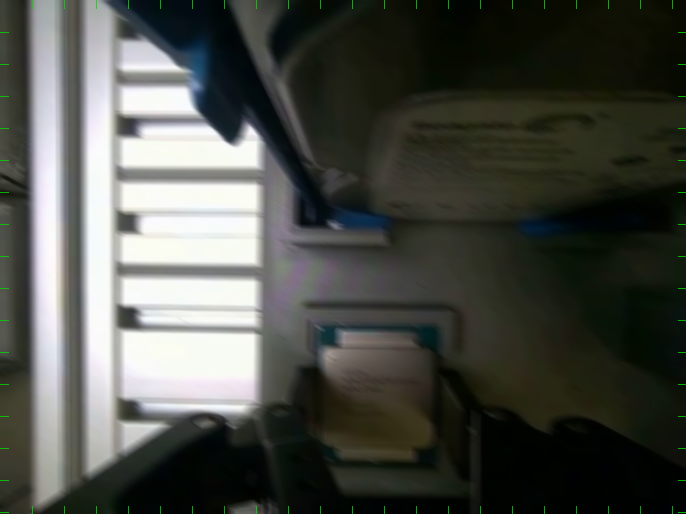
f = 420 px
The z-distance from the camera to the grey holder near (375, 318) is 0.157 m.
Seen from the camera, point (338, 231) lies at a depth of 0.130 m.
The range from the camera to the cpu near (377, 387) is 0.150 m.
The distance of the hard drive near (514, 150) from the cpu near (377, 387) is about 0.106 m.
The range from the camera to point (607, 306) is 0.162 m.
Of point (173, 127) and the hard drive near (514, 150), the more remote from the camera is point (173, 127).
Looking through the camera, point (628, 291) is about 0.161 m away.
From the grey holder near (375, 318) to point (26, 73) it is 0.176 m.
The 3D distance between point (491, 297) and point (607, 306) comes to 0.045 m.
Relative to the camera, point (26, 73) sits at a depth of 0.174 m.
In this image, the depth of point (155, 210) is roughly 0.176 m.
